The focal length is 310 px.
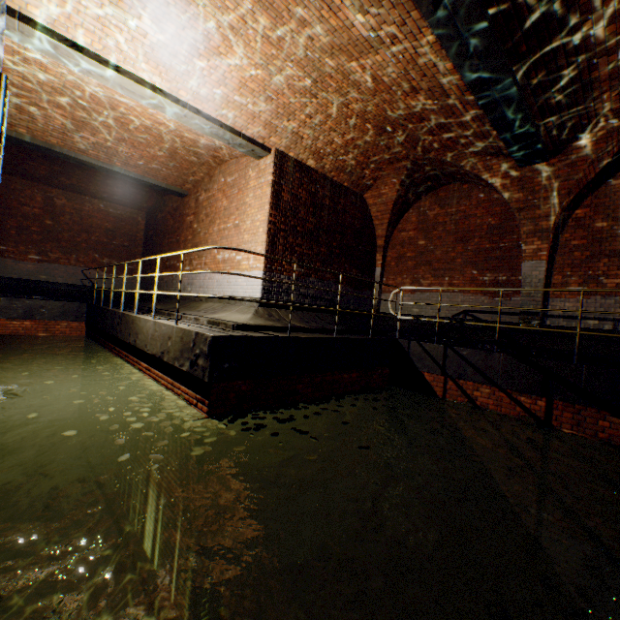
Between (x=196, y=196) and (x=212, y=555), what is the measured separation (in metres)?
10.2

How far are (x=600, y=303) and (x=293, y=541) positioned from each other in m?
8.22

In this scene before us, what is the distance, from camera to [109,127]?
809 cm

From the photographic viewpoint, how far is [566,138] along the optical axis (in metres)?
6.36

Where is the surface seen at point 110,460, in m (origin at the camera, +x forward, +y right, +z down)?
(7.96, -5.11, 3.87)

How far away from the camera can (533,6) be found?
3879 mm

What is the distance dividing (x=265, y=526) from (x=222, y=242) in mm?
7188

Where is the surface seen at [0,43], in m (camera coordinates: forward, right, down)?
(4.38, -4.38, -3.77)

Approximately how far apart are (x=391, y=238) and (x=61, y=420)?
13473 millimetres

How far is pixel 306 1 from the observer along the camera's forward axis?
4.27 metres

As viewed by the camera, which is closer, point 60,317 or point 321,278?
point 321,278

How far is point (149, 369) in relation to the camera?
6.39m

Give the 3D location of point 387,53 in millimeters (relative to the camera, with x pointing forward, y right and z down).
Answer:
(4895, 1216, -4046)

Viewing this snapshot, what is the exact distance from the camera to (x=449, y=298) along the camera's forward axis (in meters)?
9.28

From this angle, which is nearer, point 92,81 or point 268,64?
point 268,64

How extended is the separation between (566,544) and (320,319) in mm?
6443

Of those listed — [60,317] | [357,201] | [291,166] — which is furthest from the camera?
[60,317]

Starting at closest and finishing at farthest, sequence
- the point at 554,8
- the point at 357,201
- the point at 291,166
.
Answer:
the point at 554,8 < the point at 291,166 < the point at 357,201

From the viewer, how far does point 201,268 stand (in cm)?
1016

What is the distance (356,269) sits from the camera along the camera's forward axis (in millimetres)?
10250

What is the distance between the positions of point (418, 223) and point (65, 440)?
1381cm

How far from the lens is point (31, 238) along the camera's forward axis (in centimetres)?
1210

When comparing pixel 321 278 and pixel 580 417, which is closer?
pixel 580 417
